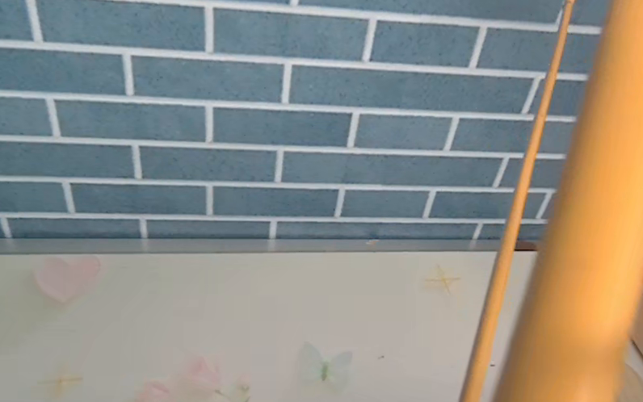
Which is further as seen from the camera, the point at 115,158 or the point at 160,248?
the point at 160,248

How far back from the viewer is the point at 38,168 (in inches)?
18.88

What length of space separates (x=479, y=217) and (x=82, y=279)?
392 mm

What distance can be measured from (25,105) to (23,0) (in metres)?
0.087

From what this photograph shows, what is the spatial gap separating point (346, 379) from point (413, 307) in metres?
0.098

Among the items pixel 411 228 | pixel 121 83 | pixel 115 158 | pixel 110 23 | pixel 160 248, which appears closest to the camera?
pixel 110 23

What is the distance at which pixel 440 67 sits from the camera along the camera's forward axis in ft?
1.510

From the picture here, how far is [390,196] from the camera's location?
0.549m

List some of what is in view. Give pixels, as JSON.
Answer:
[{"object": "hanger", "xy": [610, 195]}]

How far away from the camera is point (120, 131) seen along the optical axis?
46.7cm

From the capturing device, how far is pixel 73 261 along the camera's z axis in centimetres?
49.5

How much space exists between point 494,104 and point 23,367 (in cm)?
43.7

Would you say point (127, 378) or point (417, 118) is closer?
point (127, 378)

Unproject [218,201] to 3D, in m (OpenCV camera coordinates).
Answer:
(-0.100, -0.001, 0.532)

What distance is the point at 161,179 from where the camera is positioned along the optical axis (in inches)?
19.89

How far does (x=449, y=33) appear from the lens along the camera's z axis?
0.440 m

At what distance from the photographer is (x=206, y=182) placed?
1.689 feet

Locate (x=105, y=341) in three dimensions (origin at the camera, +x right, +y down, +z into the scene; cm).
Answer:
(-17.4, 10.4, 44.4)
